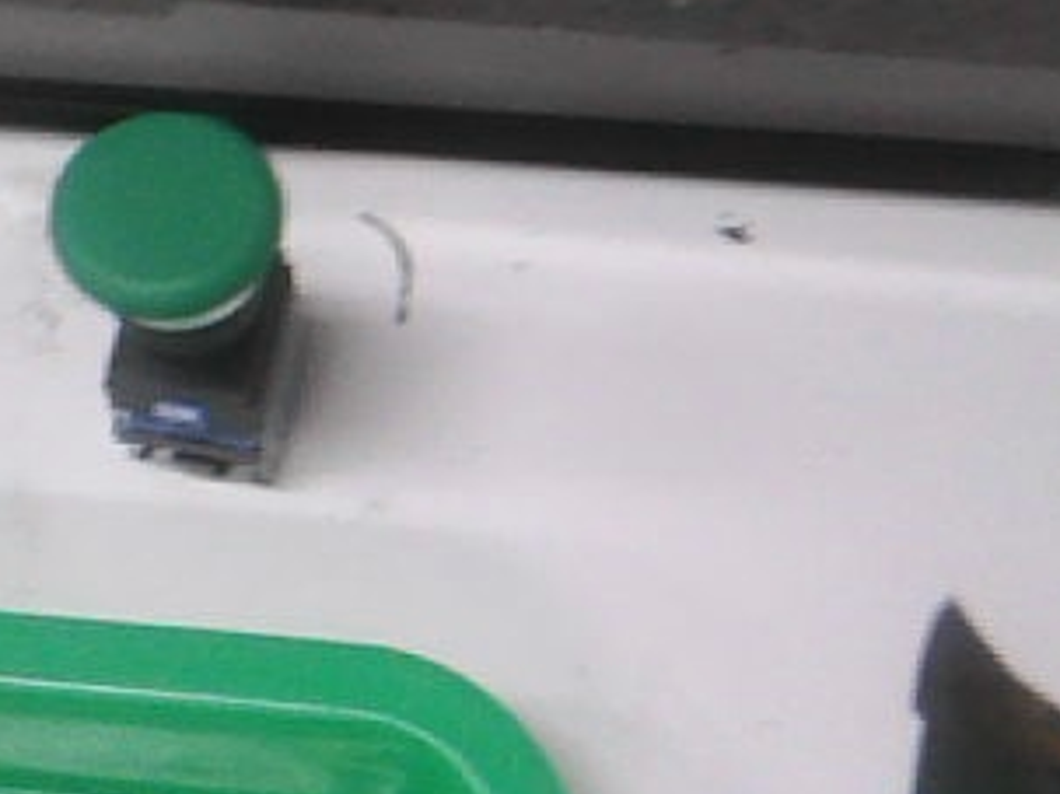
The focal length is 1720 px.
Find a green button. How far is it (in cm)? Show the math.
Position in the image: (162, 208)
Opposite edges: (50, 218), (281, 218)
Apparent size = 281 - 50 = 231 px
Physical size ≈ 3.7 cm
Distance = focal length * physical size / apparent size = 1720 * 3.7 / 231 = 27.5 cm
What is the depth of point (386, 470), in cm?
33.3
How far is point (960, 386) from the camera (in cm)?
34.2
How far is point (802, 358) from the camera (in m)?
0.34
